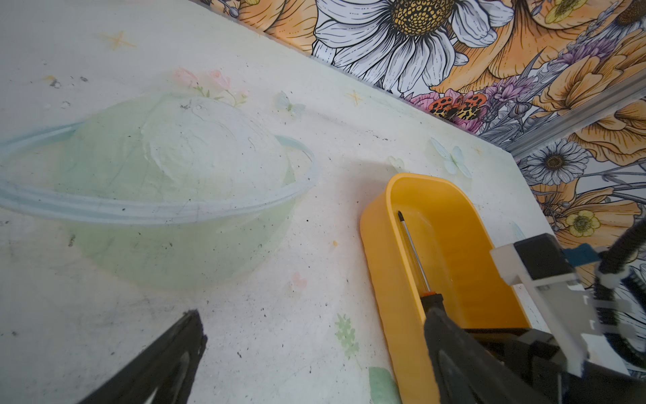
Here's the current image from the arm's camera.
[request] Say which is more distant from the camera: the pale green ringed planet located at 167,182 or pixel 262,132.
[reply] Pixel 262,132.
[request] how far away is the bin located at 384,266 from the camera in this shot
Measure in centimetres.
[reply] 23 cm.
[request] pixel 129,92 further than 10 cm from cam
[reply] Yes.
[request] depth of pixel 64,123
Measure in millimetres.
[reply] 185 mm.
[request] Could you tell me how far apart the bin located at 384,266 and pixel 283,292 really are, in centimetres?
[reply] 10 cm.
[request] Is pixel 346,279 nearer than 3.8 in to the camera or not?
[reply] No.
